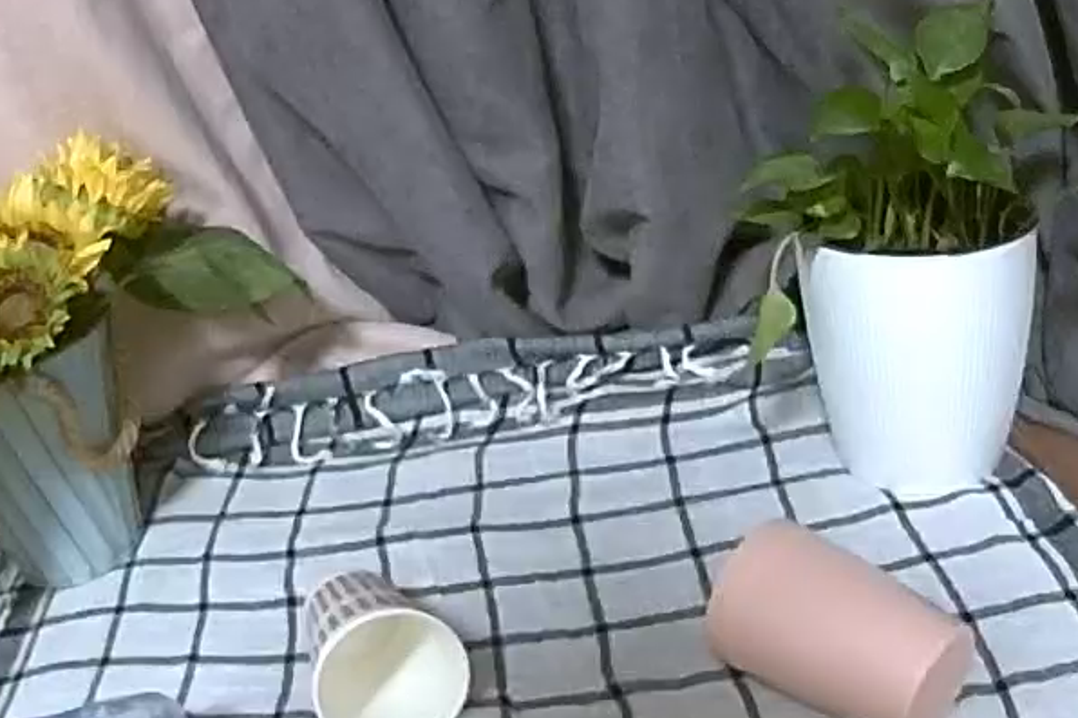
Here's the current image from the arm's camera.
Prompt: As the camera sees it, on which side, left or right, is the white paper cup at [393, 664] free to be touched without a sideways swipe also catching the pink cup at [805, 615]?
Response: Left

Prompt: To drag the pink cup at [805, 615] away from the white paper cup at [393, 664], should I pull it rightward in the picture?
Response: Yes

